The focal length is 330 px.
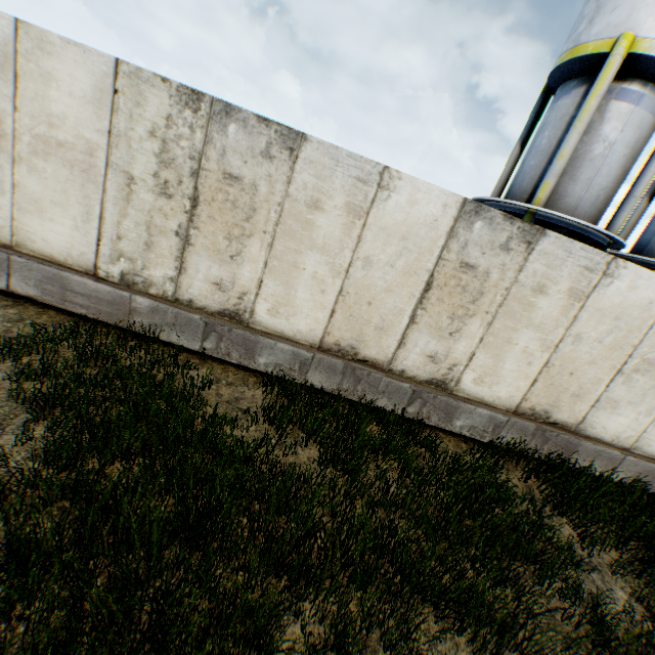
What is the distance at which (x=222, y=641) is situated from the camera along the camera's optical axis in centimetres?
216

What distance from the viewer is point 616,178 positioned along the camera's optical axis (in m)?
10.2

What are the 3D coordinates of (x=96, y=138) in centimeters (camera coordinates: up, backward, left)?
(257, -446, 314)

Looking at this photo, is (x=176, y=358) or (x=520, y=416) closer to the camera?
(x=176, y=358)

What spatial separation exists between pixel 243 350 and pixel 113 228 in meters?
2.63

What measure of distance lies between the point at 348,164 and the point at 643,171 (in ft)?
36.3

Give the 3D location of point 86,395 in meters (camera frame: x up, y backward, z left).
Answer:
(-0.78, -3.78, 2.78)

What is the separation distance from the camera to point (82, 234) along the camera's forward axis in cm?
490

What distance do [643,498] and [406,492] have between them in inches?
185

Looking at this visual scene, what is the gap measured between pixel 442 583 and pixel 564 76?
1440 cm

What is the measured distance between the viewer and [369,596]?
8.79 feet

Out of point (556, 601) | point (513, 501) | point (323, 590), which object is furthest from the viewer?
point (513, 501)

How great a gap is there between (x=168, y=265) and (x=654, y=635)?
25.2ft

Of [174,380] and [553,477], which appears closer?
[174,380]

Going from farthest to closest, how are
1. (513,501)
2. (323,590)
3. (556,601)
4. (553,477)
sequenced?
1. (553,477)
2. (513,501)
3. (556,601)
4. (323,590)

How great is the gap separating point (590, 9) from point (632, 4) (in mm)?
1289

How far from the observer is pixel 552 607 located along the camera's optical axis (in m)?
3.52

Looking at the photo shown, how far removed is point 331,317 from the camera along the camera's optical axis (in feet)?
17.4

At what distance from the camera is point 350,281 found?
509cm

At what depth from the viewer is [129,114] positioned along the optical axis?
4352 millimetres

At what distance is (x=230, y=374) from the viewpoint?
5508mm

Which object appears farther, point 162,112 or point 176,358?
point 176,358

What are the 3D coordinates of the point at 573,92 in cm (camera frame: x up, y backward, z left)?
(732, -1020, -767)
